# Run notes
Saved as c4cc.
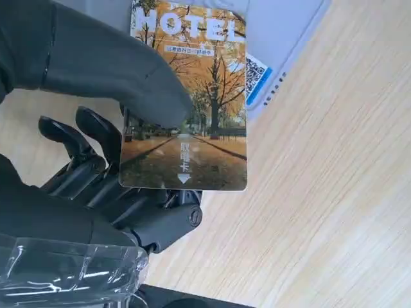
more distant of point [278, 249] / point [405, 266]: point [405, 266]
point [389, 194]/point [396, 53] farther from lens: point [389, 194]
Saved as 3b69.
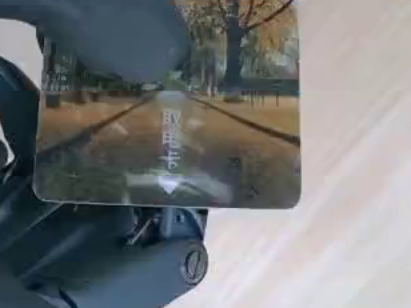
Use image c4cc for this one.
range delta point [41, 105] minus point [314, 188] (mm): -65
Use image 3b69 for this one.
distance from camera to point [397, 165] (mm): 273
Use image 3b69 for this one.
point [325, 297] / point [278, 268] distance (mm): 46
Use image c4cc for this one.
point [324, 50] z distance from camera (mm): 180
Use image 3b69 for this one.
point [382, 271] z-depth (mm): 330
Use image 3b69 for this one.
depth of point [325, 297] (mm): 336
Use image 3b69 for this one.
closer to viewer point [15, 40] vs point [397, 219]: point [15, 40]
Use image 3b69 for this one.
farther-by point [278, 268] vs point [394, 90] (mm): 66
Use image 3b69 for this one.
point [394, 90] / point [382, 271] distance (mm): 128
